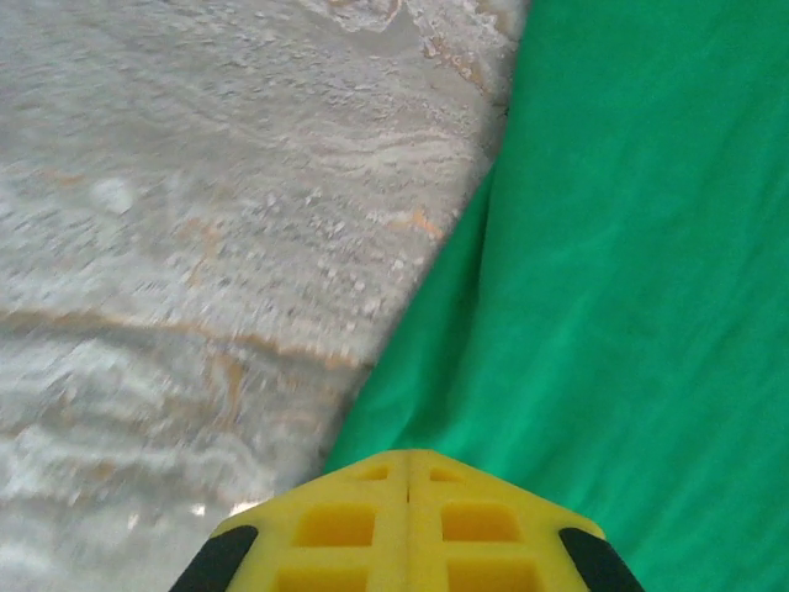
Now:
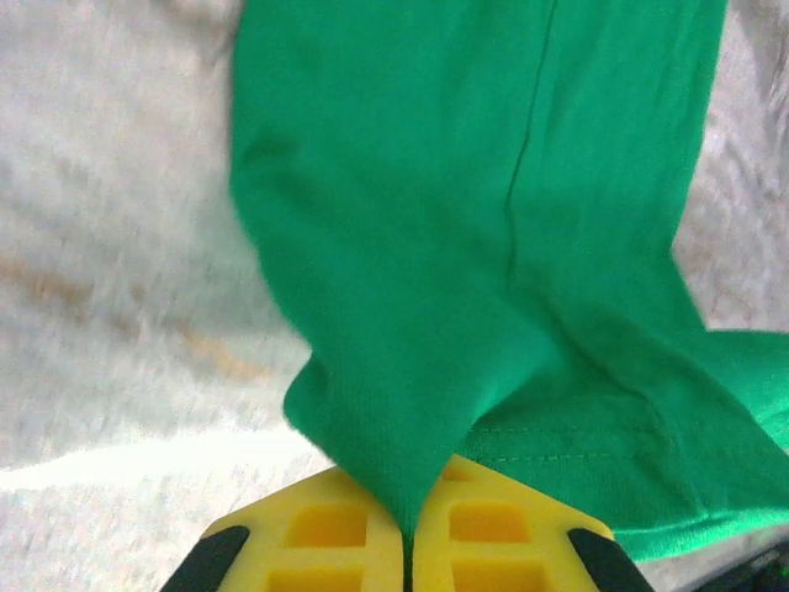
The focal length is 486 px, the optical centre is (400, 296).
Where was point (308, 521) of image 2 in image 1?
on the gripper
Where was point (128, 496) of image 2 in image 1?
out of view
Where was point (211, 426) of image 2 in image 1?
out of view
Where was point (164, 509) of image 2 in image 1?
out of view
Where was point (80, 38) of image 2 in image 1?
[160, 548]
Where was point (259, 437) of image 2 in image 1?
out of view
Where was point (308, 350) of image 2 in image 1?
out of view
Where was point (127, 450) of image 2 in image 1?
out of view
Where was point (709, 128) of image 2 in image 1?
out of view
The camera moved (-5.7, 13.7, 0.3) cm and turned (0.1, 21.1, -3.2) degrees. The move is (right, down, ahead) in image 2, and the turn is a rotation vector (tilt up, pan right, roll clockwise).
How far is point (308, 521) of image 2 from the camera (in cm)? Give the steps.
Same point in image 1: it moves with the camera, so can't triangulate
Estimated depth ≈ 7.1 cm
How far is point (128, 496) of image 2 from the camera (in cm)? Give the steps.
Same point in image 1: out of view, so can't triangulate
Estimated depth ≈ 13.4 cm
